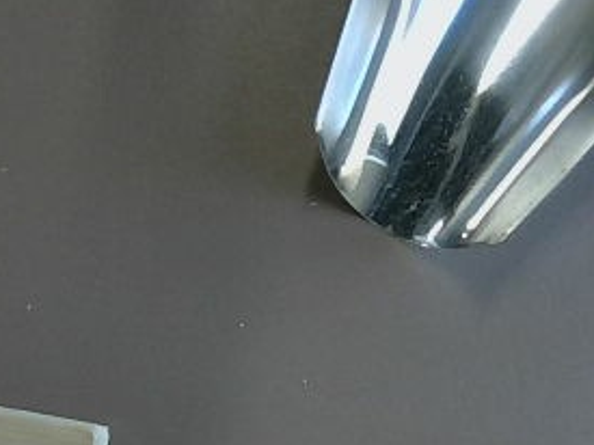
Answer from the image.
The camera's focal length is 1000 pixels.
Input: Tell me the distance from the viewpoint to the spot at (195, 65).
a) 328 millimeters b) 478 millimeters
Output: a
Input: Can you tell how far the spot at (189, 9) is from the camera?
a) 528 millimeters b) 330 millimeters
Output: b
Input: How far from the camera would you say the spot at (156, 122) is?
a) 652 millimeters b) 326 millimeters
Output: b
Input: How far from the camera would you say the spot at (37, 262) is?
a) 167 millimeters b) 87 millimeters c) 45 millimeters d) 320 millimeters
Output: d
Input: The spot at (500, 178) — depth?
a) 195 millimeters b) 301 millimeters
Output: b
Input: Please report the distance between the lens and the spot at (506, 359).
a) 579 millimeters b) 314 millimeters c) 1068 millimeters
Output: b
